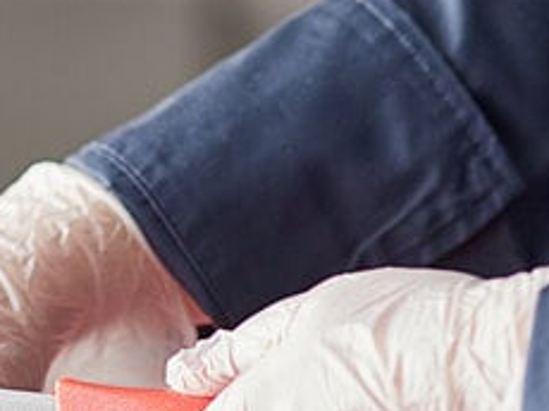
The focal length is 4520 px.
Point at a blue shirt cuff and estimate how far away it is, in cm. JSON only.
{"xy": [309, 158], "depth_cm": 151.9}
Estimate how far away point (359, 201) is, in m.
1.520
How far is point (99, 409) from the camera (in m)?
1.345
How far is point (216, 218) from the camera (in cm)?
151.3
